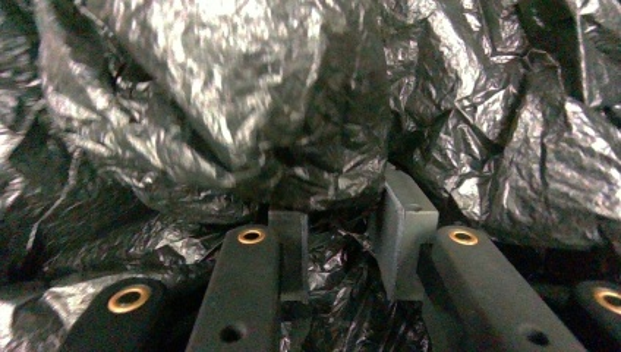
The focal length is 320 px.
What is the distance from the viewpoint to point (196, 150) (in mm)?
83

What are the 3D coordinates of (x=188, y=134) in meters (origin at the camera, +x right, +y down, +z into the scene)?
(-0.032, -0.011, 0.083)

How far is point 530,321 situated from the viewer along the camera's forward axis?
0.051 m

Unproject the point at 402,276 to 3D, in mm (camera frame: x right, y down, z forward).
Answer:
(24, 26, 83)

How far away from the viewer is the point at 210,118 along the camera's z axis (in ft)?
0.252

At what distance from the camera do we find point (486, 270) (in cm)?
6.3

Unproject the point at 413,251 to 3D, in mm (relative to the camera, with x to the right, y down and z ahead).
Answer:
(26, 19, 81)

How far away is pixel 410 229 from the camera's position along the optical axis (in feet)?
0.262

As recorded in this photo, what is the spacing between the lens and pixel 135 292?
0.196 ft

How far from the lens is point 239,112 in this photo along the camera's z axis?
3.01 inches

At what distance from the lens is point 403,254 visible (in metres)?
0.082

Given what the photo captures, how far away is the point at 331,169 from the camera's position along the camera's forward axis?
89mm
